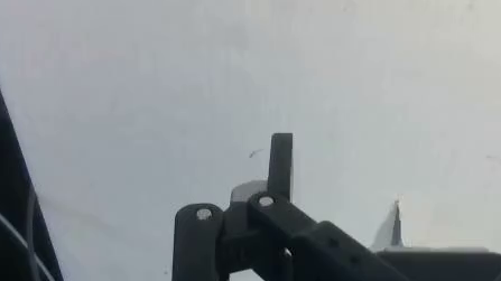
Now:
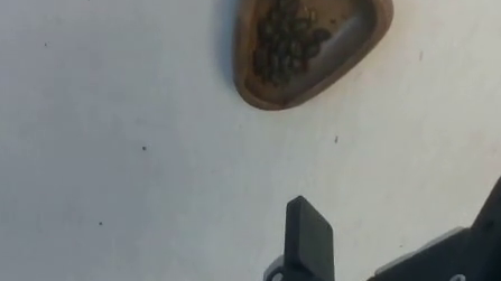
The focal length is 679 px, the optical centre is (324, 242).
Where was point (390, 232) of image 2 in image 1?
out of view
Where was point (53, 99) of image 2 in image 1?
out of view
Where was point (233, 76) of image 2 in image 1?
out of view
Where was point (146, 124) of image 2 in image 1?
out of view
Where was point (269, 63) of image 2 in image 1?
out of view
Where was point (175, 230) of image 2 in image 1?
out of view
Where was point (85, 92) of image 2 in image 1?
out of view
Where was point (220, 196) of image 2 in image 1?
out of view
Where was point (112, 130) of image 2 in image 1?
out of view
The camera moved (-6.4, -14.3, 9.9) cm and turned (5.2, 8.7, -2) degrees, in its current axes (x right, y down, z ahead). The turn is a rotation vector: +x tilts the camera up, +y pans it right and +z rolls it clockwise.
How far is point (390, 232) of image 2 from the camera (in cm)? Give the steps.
In image 1: out of view, so can't triangulate
Depth ≈ 46.4 cm
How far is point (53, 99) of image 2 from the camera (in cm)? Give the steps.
In image 1: out of view, so can't triangulate
Depth ≈ 38.8 cm
